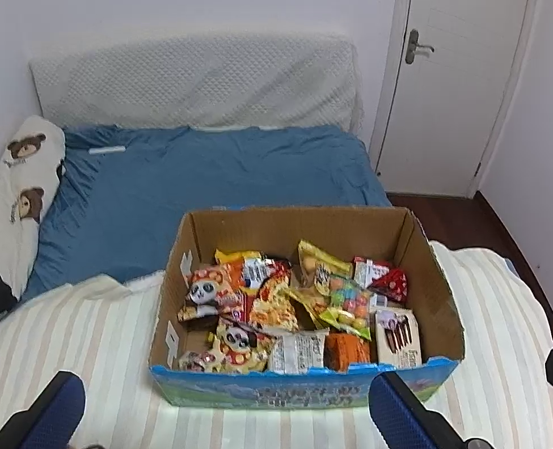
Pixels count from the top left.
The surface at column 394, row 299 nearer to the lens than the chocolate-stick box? No.
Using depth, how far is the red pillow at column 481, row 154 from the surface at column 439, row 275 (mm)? Not in this picture.
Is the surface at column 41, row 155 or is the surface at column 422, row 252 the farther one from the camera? surface at column 41, row 155
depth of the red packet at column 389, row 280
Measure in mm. 480
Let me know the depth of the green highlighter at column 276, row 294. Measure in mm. No green highlighter in this image.
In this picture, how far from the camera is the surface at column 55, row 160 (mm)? 1172
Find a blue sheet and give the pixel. column 211, row 193
